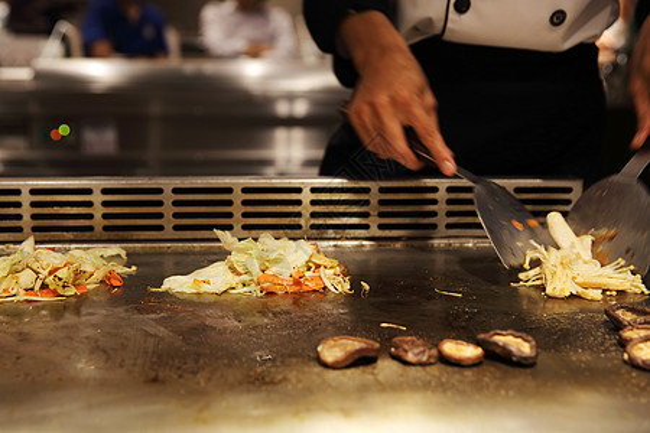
Euclidean the sliced shiitake mushroom near x=345, y=350–the black apron near x=500, y=113: 56.9cm
the sliced shiitake mushroom near x=345, y=350 observed depth: 76.6cm
the metal spatula near x=496, y=212 depth (from camera): 101.1cm
the black apron z distance from camera: 123.2cm
